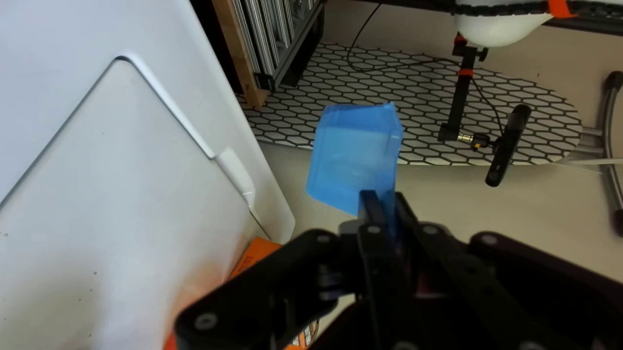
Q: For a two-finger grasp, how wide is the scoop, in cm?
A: 4.4 cm.
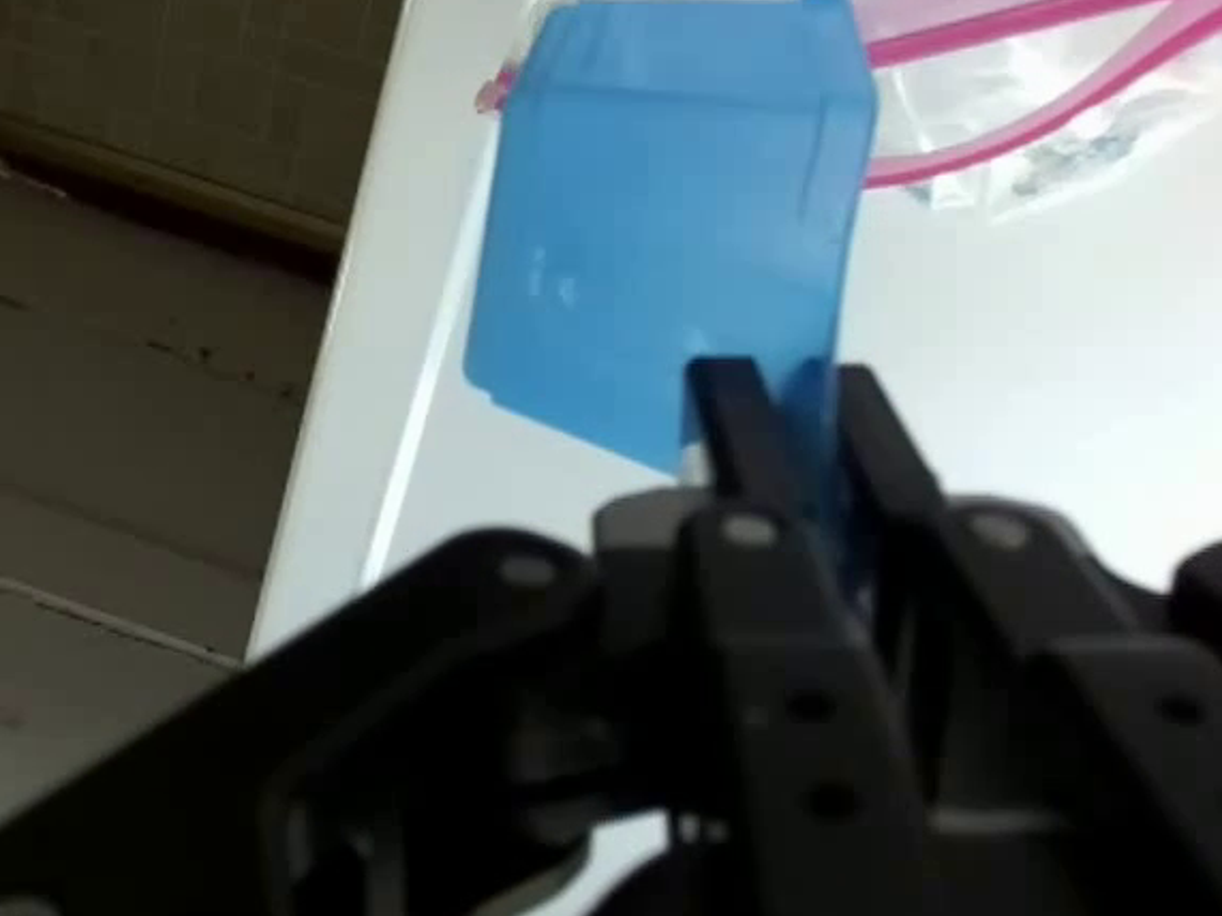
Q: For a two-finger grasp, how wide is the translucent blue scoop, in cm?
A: 4.0 cm.
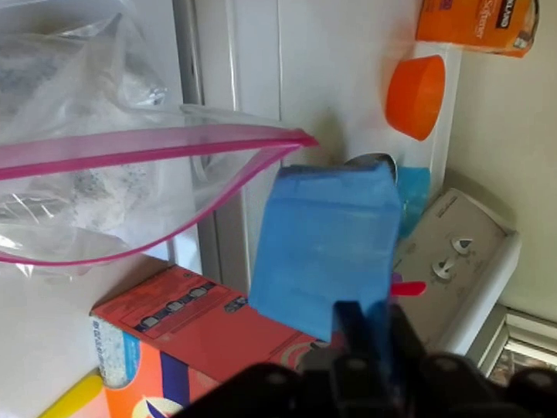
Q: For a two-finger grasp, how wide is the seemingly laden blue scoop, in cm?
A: 4.5 cm.
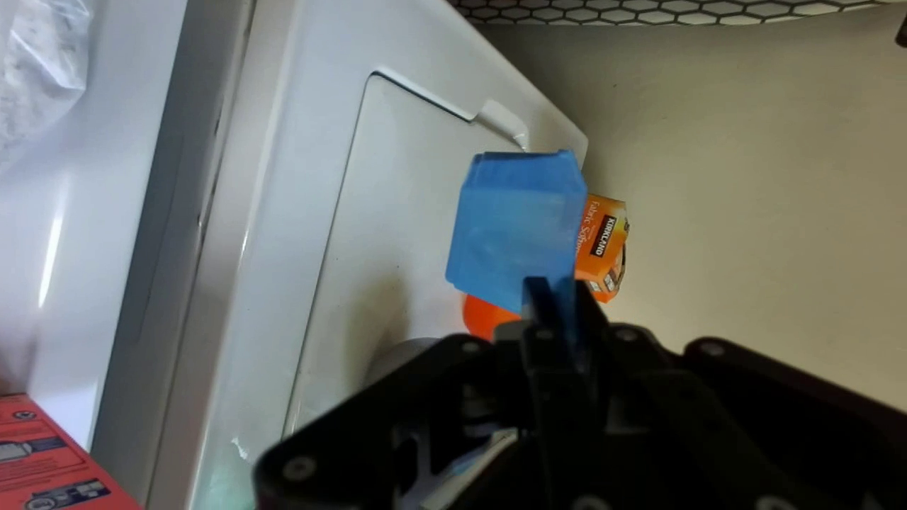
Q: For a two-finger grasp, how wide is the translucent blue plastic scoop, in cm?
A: 4.4 cm.
